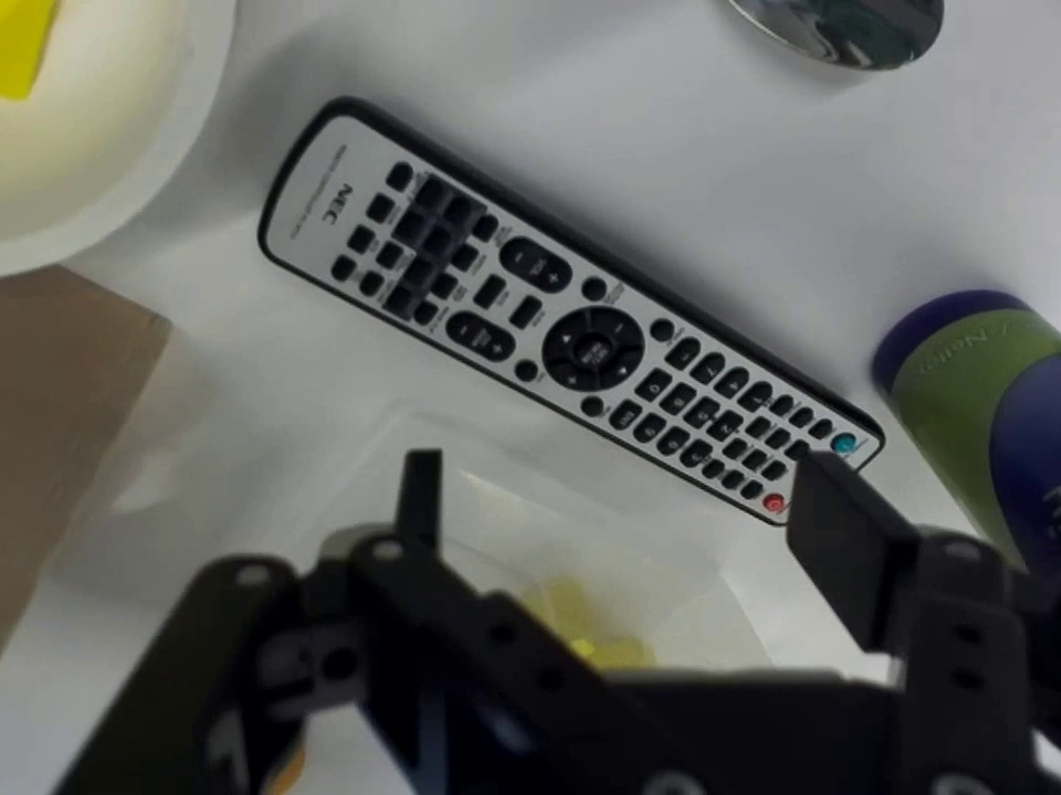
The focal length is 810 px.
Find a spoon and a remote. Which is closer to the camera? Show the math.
Spoon: pixel (860, 34), depth: about 19.5 cm
Remote: pixel (394, 228), depth: about 21.8 cm
Comparison: 19.5 < 21.8
Closer to the camera: spoon
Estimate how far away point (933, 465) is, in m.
0.246
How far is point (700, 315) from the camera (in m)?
0.244
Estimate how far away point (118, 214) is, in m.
0.166
